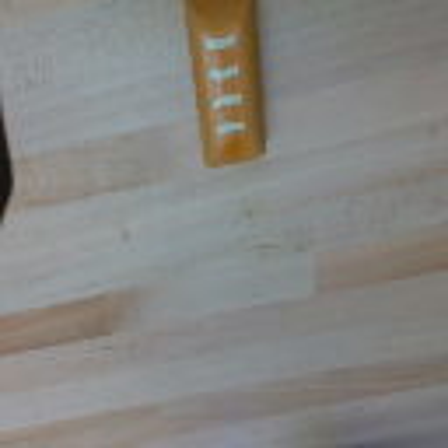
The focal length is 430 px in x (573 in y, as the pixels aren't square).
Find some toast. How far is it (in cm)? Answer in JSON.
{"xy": [229, 82], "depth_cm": 30.4}
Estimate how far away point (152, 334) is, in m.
0.420
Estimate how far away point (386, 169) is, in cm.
35.6
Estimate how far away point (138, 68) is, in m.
0.324
